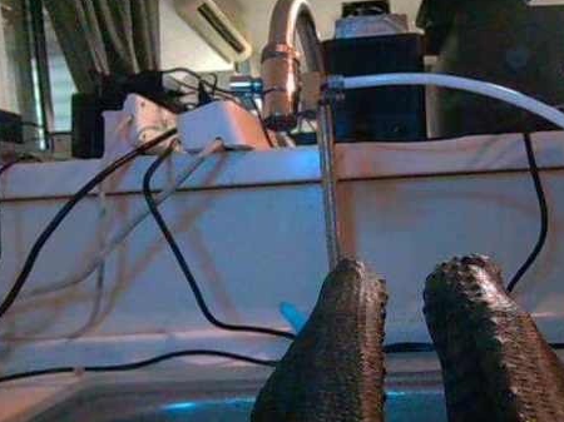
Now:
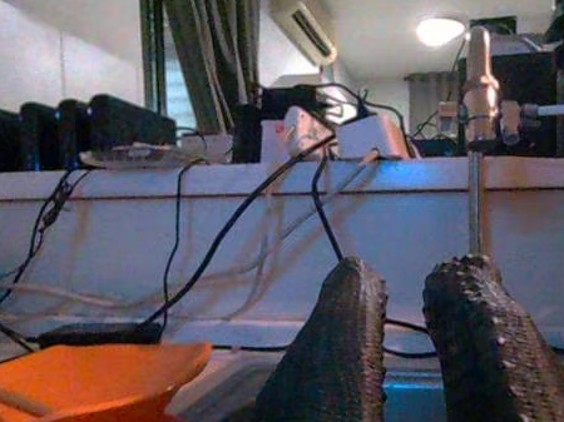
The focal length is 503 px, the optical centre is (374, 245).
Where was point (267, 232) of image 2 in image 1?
[104, 236]
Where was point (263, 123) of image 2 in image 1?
[104, 114]
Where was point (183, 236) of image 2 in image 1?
[7, 245]
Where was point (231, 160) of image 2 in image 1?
[69, 157]
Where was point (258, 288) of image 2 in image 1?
[103, 300]
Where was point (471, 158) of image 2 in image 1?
[322, 145]
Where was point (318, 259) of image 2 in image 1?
[169, 265]
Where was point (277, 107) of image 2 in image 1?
[117, 95]
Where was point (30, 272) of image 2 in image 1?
out of view
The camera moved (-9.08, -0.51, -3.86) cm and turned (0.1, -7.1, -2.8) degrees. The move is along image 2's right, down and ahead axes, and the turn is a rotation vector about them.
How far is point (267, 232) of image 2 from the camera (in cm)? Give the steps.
Same point in image 1: (104, 236)
Lens distortion: small
With the camera's turn undone = (104, 236) rotated by (-0.1, 7.1, 2.8) degrees = (180, 226)
Disparity in x = 180 - 267 = -87 px
Pixels from centre = 180 - 374 = -194 px
Depth = (focal length · move right - pixels from centre · move ahead) / disparity = (503 · (-9.08) - (-194) · (-3.86)) / (-87) = (-4567.24 - 748.84) / (-87) = -5316.08 / (-87) = 61.1 cm
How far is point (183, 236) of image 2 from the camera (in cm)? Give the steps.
Same point in image 1: (7, 245)
Lens distortion: small
With the camera's turn undone = (7, 245) rotated by (-0.1, 7.1, 2.8) degrees = (95, 231)
Disparity in x = 95 - 183 = -88 px
Pixels from centre = 95 - 374 = -279 px
Depth = (focal length · move right - pixels from centre · move ahead) / disparity = (503 · (-9.08) - (-279) · (-3.86)) / (-88) = (-4567.24 - 1076.94) / (-88) = -5644.18 / (-88) = 64.1 cm
